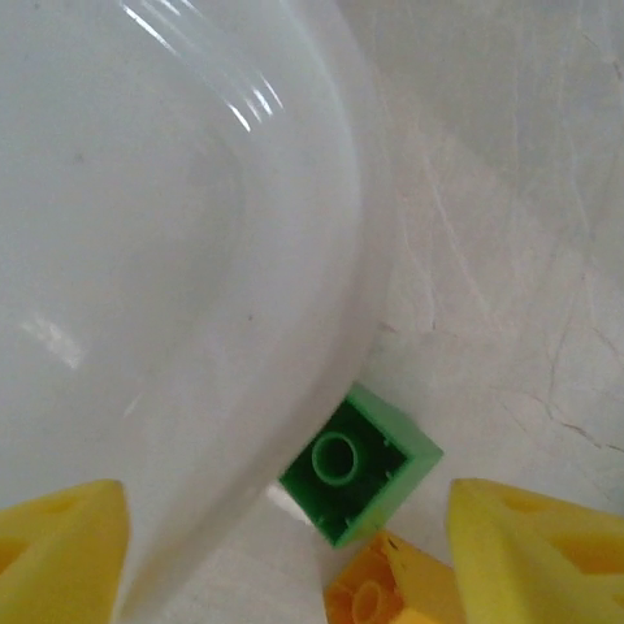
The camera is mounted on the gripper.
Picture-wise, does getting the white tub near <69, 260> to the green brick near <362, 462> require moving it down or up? down
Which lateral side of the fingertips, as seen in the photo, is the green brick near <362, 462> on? right
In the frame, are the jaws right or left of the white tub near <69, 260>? right
